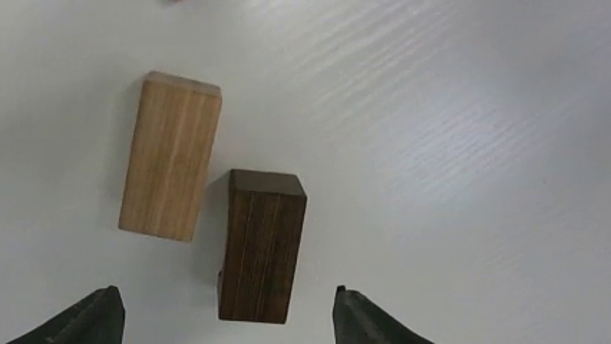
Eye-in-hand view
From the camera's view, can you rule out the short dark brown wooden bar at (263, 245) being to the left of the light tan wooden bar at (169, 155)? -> yes
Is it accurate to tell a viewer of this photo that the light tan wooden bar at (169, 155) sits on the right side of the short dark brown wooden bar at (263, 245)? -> no
